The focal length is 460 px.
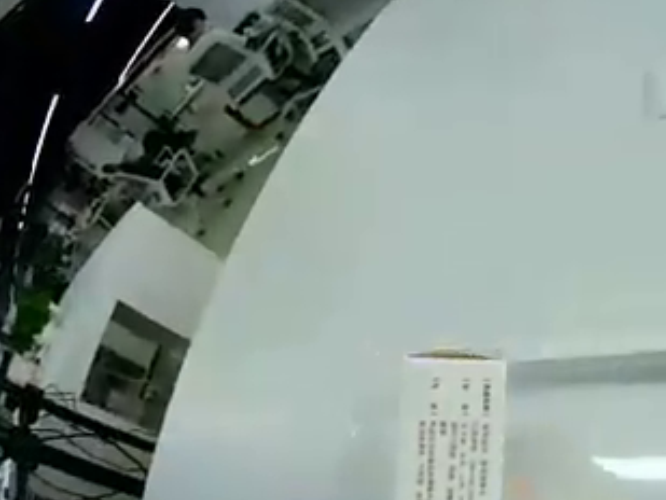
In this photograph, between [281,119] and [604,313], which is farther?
[281,119]

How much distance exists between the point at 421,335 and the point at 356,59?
58.2 centimetres

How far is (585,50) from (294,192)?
330 millimetres

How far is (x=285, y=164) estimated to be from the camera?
60.0 cm

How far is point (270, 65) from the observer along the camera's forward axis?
3.165 m

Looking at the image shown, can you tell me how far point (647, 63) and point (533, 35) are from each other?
0.148 m

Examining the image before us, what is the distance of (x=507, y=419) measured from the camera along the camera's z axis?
0.183 meters

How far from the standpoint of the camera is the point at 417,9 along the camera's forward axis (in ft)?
2.252

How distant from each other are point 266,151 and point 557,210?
331.5 cm

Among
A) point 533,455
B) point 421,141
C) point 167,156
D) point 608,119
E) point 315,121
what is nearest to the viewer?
point 533,455

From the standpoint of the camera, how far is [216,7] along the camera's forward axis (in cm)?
358.9

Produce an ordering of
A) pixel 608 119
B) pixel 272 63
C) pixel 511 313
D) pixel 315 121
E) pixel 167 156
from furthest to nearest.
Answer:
pixel 167 156 > pixel 272 63 > pixel 315 121 > pixel 608 119 > pixel 511 313

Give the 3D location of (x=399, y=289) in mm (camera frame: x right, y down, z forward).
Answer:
(43, 25, 288)

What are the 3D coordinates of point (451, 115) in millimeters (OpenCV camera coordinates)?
(97, -121, 380)

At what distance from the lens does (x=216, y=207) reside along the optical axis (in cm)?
338.0

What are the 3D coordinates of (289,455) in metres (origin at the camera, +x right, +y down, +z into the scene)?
(-0.032, 0.130, 0.274)

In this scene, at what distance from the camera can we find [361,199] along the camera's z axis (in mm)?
394

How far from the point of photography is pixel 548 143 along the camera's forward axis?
273 millimetres

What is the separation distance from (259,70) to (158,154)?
1270 mm

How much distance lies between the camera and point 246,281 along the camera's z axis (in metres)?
0.468

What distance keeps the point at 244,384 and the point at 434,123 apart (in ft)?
0.902

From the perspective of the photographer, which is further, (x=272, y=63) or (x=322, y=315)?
(x=272, y=63)

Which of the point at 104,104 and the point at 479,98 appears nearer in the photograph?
the point at 479,98
